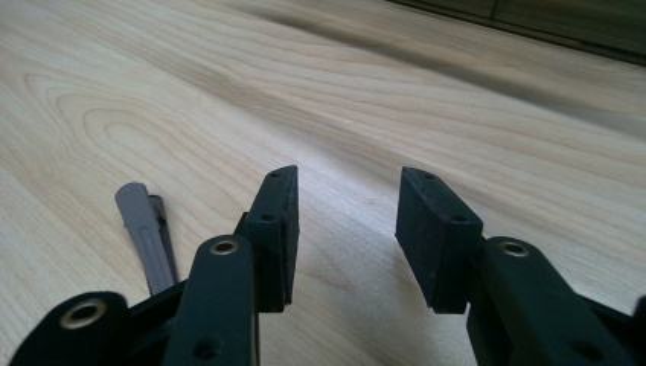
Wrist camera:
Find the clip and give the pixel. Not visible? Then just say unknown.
(143, 235)
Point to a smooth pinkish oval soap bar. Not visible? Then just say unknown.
unknown
